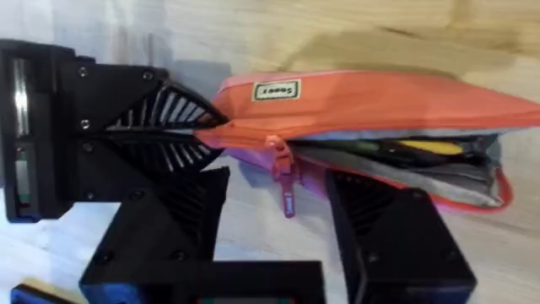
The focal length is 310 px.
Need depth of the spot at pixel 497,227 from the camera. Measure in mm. 267
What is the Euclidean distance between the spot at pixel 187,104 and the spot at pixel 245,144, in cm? 4.9
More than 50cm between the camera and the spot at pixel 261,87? no
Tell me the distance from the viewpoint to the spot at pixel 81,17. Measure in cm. 30.0
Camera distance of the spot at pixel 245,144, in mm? 194
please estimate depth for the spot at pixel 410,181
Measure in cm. 20.9
